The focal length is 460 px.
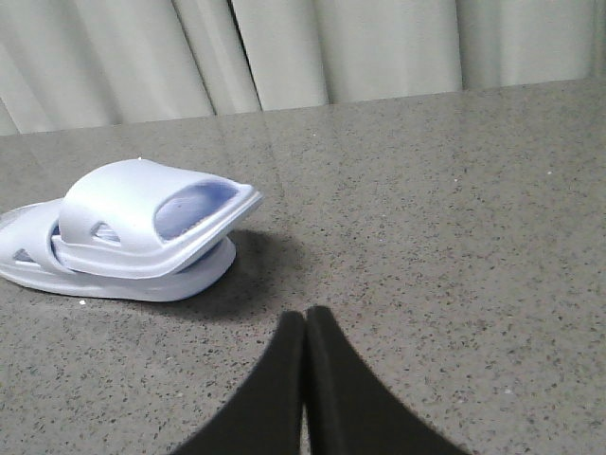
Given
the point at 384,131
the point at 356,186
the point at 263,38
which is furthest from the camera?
the point at 263,38

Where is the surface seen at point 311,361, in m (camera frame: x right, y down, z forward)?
(0.001, 0.027, 0.089)

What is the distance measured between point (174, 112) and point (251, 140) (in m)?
0.19

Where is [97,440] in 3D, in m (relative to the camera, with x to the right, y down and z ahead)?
(-0.117, 0.124, 0.261)

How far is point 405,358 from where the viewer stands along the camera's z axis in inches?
10.33

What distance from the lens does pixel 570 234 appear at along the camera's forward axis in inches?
12.48

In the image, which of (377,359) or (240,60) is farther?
(240,60)

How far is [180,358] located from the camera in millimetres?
297

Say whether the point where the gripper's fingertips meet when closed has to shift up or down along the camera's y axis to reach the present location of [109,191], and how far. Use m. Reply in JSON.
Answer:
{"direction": "up", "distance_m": 0.049}

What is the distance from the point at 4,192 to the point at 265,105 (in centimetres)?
34.9

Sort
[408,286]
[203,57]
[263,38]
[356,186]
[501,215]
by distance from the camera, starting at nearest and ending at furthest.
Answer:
1. [408,286]
2. [501,215]
3. [356,186]
4. [263,38]
5. [203,57]

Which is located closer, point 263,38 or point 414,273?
point 414,273

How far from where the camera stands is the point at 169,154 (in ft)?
1.90

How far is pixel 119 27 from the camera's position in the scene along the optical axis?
2.082 feet

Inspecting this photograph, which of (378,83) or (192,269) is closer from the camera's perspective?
(192,269)

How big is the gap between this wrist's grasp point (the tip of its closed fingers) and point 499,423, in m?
0.15

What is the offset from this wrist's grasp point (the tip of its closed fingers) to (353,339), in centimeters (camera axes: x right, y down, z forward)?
(2.8, 4.2, 16.4)

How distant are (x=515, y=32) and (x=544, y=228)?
283 millimetres

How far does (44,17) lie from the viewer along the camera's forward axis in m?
0.65

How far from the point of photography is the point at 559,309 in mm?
269

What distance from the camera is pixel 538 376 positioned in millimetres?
237

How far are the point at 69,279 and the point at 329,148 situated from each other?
0.917 feet

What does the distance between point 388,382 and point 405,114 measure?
35.9 cm

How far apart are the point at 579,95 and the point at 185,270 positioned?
1.413ft

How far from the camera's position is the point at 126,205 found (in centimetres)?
29.1

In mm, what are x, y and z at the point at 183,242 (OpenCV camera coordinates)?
(-73, 15, 275)

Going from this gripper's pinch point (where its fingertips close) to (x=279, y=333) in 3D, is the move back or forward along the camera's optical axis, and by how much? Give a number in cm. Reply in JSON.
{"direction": "back", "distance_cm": 1.9}
